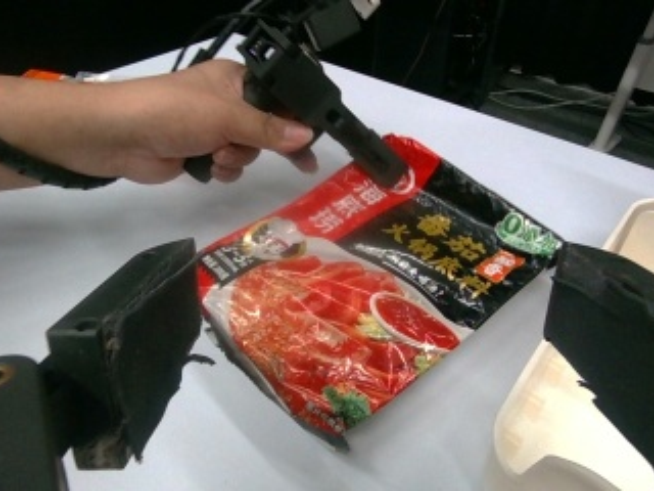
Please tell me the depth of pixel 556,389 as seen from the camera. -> 23.0 cm
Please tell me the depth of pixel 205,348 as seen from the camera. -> 25.8 cm
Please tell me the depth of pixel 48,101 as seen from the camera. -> 25.0 cm
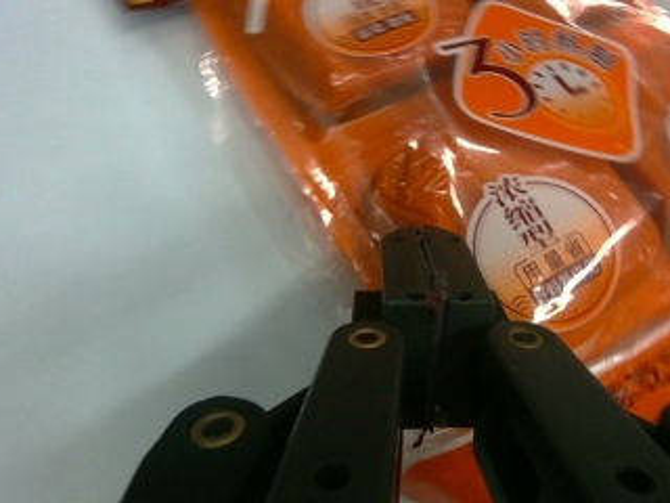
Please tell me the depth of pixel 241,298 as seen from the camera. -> 12.9 cm
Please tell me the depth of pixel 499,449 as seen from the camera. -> 6.8 cm
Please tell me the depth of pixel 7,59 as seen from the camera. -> 14.6 cm
